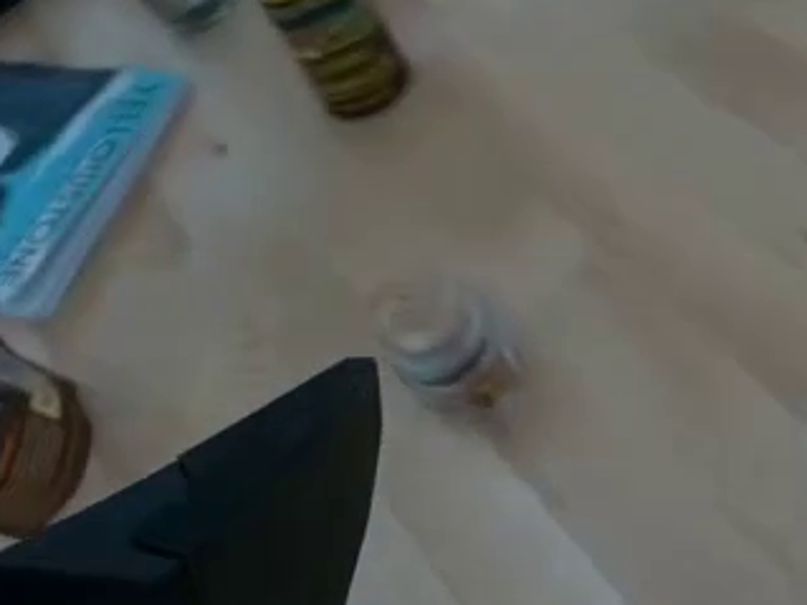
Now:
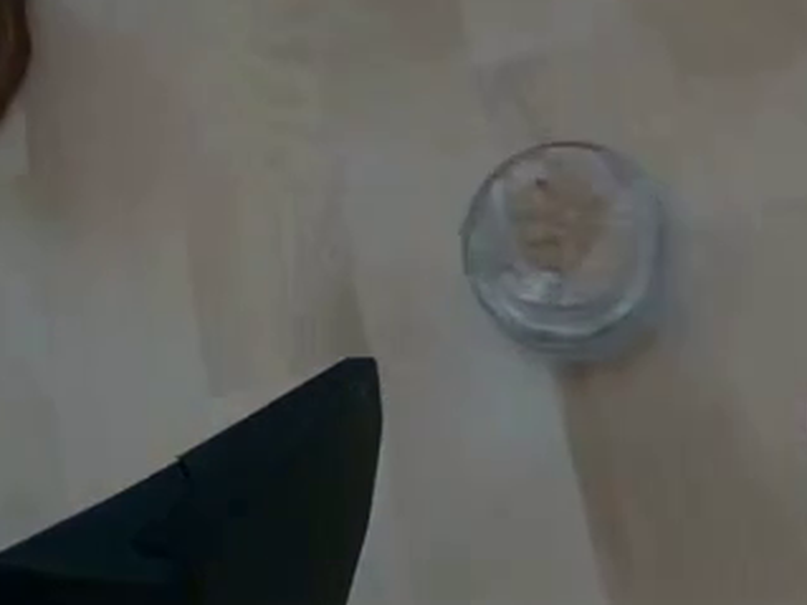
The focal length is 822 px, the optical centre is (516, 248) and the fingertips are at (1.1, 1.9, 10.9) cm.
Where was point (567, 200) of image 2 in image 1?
[415, 298]
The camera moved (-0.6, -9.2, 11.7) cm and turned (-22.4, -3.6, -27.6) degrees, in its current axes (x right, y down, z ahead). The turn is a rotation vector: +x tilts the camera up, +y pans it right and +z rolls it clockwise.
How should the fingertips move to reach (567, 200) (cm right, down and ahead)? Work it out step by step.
Same point in image 1: (415, 298)
Lens distortion: small
With the camera's turn undone = (415, 298) rotated by (22.4, 3.6, 27.6) degrees = (529, -65)
Parallax in y = -65 - 200 = -265 px
Pixels from centre = -65 - 248 = -313 px
Depth = (focal length * move down - pixels from centre * move ahead) / parallax = (822 * (-9.2) - (-313) * 11.7) / (-265) = (-7562.4 - (-3662.1)) / (-265) = -3900.3 / (-265) = 14.7 cm
Right of the camera = (x - centre x) * depth / focal length = (567 - 516) * 14.7 / 822 = 0.9 cm
Down from the camera = (y - centre y) * depth / focal length = (200 - 248) * 14.7 / 822 = -0.9 cm
Offset = (right, down, depth) - fingertips = (0.9, -0.9, 14.7) - (1.1, 1.9, 10.9) = (-0.2, -2.8, 3.8) cm
Between the fingers? no
